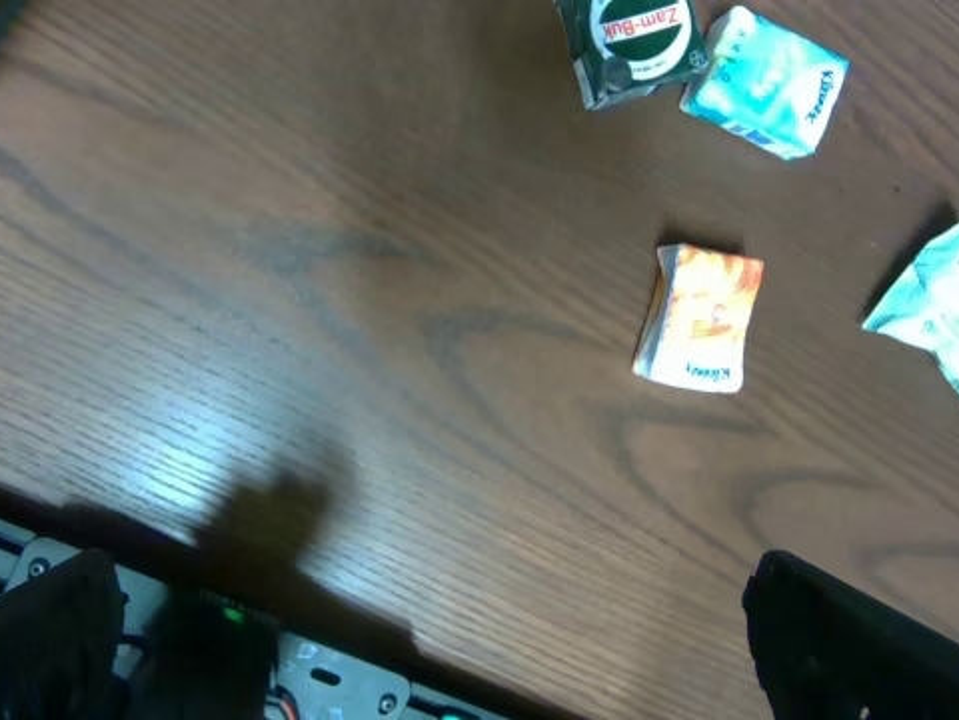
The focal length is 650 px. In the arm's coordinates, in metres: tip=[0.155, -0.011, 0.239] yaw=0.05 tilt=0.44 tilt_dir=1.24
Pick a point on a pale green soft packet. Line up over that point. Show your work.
Pale green soft packet: at (946, 311)
Going straight down, the gripper lands at: (344, 400)
Gap right in the image ≈ 0.355 m
Gap up in the image ≈ 0.050 m
Image right, in the arm's axes = (cos(yaw), sin(yaw)) = (cos(0.05), sin(0.05)) = (0.999, 0.050)
Image up, in the arm's axes = (-sin(yaw), cos(yaw)) = (-0.050, 0.999)
Move = gap right * image right + gap up * image up = 0.355 * (0.999, 0.050) + 0.050 * (-0.050, 0.999) = (0.352, 0.068) m
Target = tip + move = (0.155, -0.011) + (0.352, 0.068) = (0.507, 0.057) m
Distance to move = sqrt(0.352^2 + 0.068^2) = 0.359 m
Lined up already (within 0.02 m)? 0.359 >= 0.02, so no
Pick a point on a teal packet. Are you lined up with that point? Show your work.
Teal packet: at (768, 91)
Going straight down, the gripper lands at: (344, 400)
Gap right in the image ≈ 0.218 m
Gap up in the image ≈ 0.163 m
Image right, in the arm's axes = (cos(yaw), sin(yaw)) = (cos(0.05), sin(0.05)) = (0.999, 0.050)
Image up, in the arm's axes = (-sin(yaw), cos(yaw)) = (-0.050, 0.999)
Move = gap right * image right + gap up * image up = 0.218 * (0.999, 0.050) + 0.163 * (-0.050, 0.999) = (0.210, 0.174) m
Target = tip + move = (0.155, -0.011) + (0.210, 0.174) = (0.365, 0.163) m
Distance to move = sqrt(0.210^2 + 0.174^2) = 0.273 m
Lined up (within 0.02 m)? 0.273 >= 0.02, so no
